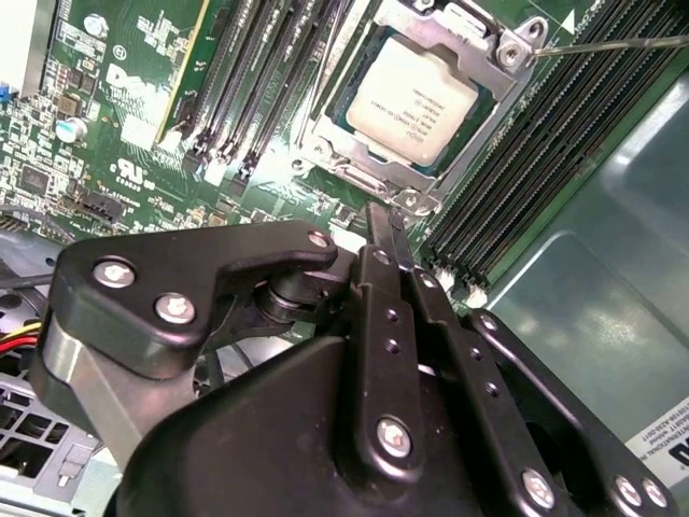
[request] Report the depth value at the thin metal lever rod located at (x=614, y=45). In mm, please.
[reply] Roughly 127 mm.
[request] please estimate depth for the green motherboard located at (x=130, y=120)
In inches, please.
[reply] It's 7.1 in away.
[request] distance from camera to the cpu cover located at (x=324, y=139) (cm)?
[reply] About 18.0 cm.
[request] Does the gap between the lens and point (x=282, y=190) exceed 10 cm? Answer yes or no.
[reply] yes
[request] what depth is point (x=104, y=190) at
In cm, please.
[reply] 19.7 cm from the camera.
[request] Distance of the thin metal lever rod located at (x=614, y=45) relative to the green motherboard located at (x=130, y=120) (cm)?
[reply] Around 18.1 cm, point to point.
